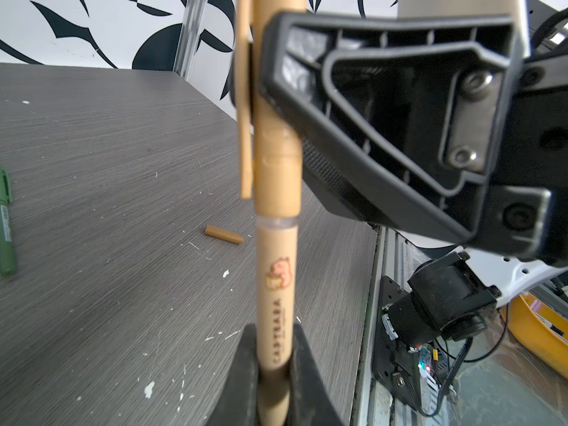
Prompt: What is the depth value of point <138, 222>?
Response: Around 299 mm.

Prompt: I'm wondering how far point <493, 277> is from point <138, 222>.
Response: Somewhere around 440 mm.

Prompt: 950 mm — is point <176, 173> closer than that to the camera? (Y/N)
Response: Y

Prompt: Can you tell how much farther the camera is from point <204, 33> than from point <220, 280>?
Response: I'd say 343 mm.

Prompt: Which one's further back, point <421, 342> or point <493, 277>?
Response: My answer is point <421, 342>.

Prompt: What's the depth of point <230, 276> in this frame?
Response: Roughly 319 mm from the viewpoint.

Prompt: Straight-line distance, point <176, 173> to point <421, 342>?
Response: Approximately 456 mm.

